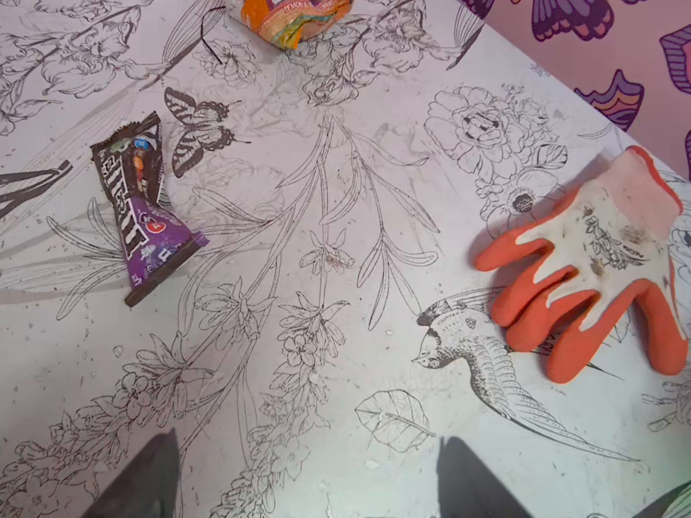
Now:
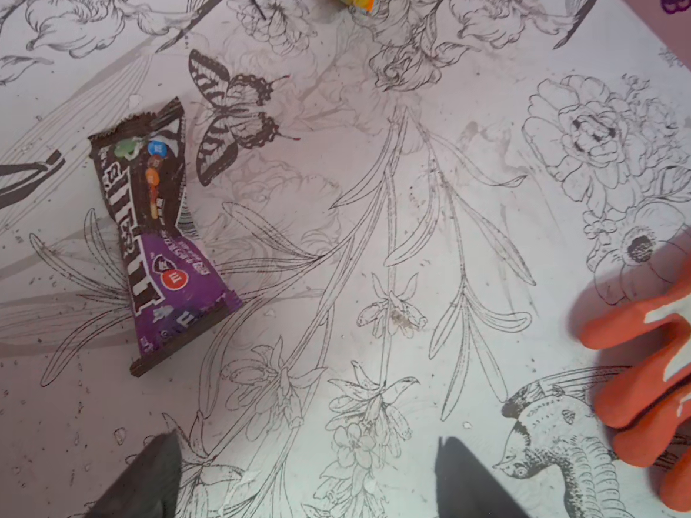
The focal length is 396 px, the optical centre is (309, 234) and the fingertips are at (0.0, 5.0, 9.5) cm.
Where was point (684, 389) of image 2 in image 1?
[551, 288]
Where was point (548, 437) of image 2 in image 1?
[455, 338]
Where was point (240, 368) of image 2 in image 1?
[209, 300]
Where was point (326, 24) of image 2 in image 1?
[268, 64]
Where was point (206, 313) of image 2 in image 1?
[180, 249]
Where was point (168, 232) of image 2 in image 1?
[151, 203]
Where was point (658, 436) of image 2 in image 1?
[534, 323]
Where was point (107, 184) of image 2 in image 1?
[105, 173]
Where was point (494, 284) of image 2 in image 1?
[406, 233]
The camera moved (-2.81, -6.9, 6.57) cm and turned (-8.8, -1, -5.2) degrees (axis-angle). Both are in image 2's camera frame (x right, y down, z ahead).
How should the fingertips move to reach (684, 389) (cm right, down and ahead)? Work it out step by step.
Match in image 1: (551, 288)
Lens distortion: small
Without the rotation = (551, 288) rotated by (8.8, 1, 5.2) degrees = (554, 249)
Shift in y = 249 - 389 = -140 px
Pixels from centre = 249 - 234 = 15 px
Depth = (focal length * move down - pixels from centre * move ahead) / shift = (396 * (-6.9) - 15 * 6.57) / (-140) = (-2732.4 - 98.55) / (-140) = -2830.95 / (-140) = 20.2 cm
Right of the camera ≈ 19.3 cm
Down from the camera ≈ 7.4 cm
Offset = (right, down, depth) - fingertips = (19.3, 7.4, 20.2) - (0.0, 5.0, 9.5) = (19.3, 2.4, 10.7) cm
Is that point where the fingertips would close? no
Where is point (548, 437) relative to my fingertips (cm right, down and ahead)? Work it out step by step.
Match in image 1: (455, 338)
Lens distortion: small
Without the rotation = (455, 338) rotated by (8.8, 1, 5.2) degrees = (451, 288)
Shift in y = 288 - 437 = -149 px
Pixels from centre = 288 - 234 = 54 px
Depth = (focal length * move down - pixels from centre * move ahead) / shift = (396 * (-6.9) - 54 * 6.57) / (-149) = (-2732.4 - 354.78) / (-149) = -3087.18 / (-149) = 20.7 cm
Right of the camera ≈ 12.6 cm
Down from the camera ≈ 10.0 cm
Offset = (right, down, depth) - fingertips = (12.6, 10.0, 20.7) - (0.0, 5.0, 9.5) = (12.6, 5.0, 11.2) cm
Is that point where the fingertips would close? no
